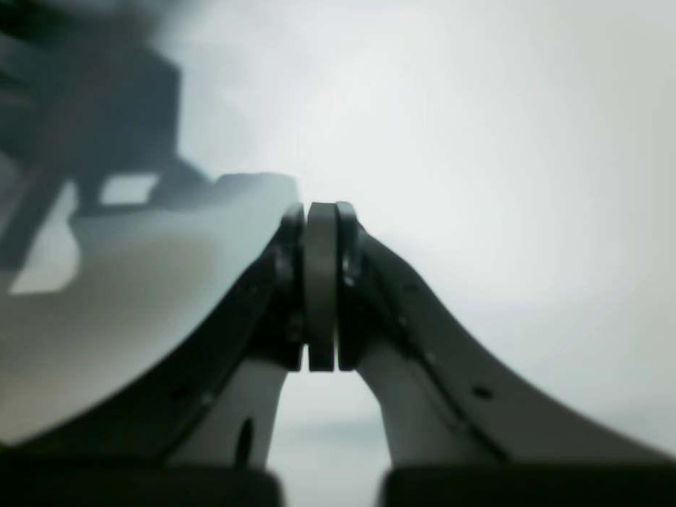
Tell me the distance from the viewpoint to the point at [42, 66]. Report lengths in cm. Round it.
Roughly 10 cm.
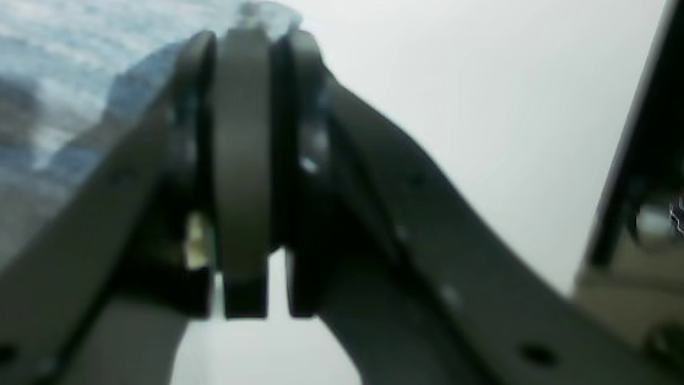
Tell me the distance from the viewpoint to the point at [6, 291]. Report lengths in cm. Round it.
Roughly 6 cm.
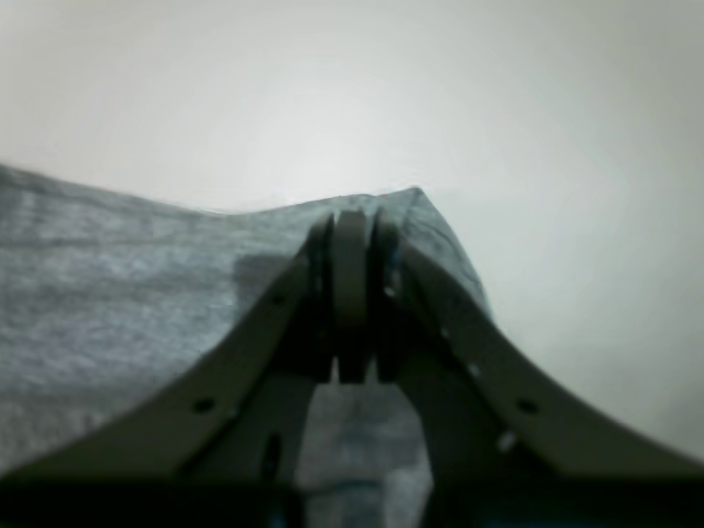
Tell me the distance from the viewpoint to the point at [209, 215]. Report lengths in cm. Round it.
Roughly 15 cm.
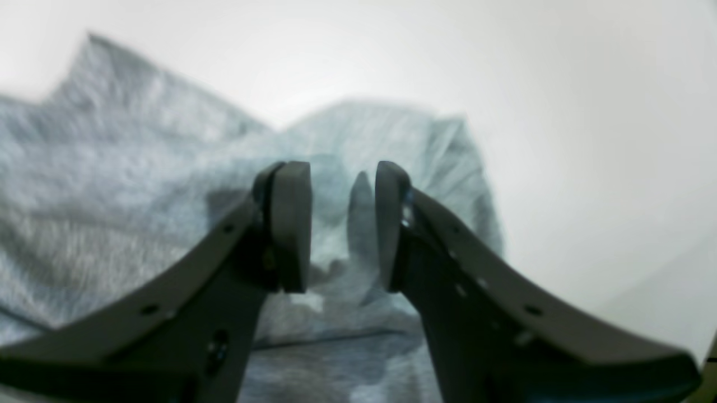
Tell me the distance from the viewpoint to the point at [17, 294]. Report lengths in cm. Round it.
Roughly 12 cm.
